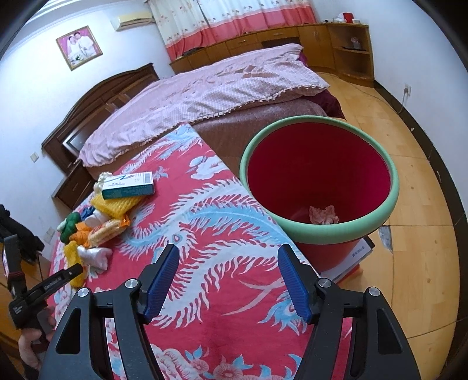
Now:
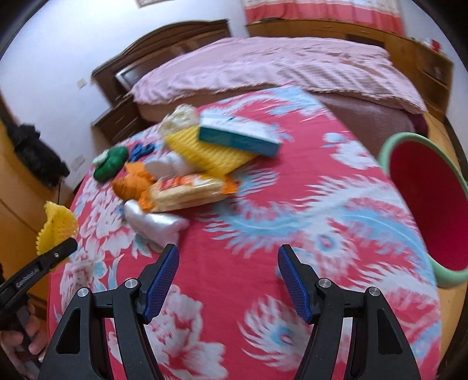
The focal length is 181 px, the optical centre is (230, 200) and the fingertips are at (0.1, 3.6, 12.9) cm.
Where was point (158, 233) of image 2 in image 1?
[94, 260]
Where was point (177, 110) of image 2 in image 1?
[100, 178]
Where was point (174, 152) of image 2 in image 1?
[96, 209]
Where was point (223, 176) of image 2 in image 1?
[119, 216]
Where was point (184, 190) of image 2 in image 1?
[102, 230]
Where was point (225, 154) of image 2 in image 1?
[119, 202]
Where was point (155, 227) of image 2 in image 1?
[92, 256]
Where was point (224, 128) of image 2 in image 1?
[116, 186]
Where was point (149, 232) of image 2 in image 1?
[90, 261]
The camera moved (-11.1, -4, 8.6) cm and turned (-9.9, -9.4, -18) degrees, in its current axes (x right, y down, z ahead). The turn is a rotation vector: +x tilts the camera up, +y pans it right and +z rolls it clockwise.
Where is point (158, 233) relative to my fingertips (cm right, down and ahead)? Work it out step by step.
In image 1: (94, 260)
Lens distortion: too large to triangulate
Estimated depth ≈ 15.1 cm
Right of the camera ≈ -6.4 cm
Down from the camera ≈ 3.0 cm
Offset = (right, down, depth) − fingertips = (-6.4, 3.0, 15.1) − (0.1, 3.6, 12.9) = (-6.5, -0.6, 2.2) cm
Is that point where the fingertips would close? no
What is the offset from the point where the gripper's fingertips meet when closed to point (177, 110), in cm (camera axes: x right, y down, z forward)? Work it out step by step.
In image 1: (100, 178)
Lens distortion: too large to triangulate
Estimated depth ≈ 25.7 cm
Right of the camera ≈ -8.4 cm
Down from the camera ≈ -14.4 cm
Offset = (right, down, depth) − fingertips = (-8.4, -14.4, 25.7) − (0.1, 3.6, 12.9) = (-8.5, -18.0, 12.8) cm
Is that point where the fingertips would close? no
